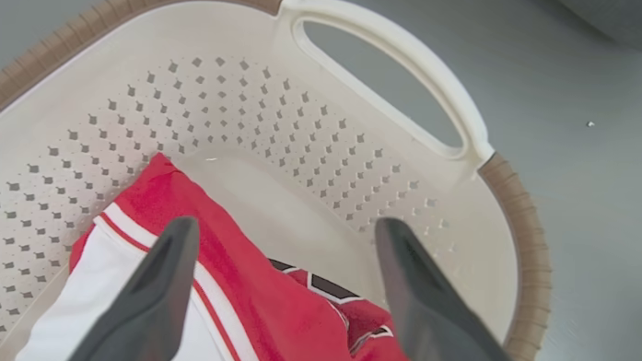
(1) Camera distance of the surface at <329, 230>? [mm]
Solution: 335 mm
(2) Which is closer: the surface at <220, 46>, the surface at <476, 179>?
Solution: the surface at <476, 179>
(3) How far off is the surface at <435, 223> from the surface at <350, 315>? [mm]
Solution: 73 mm
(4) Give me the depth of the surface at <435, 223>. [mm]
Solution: 244 mm
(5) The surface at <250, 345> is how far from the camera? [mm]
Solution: 267 mm
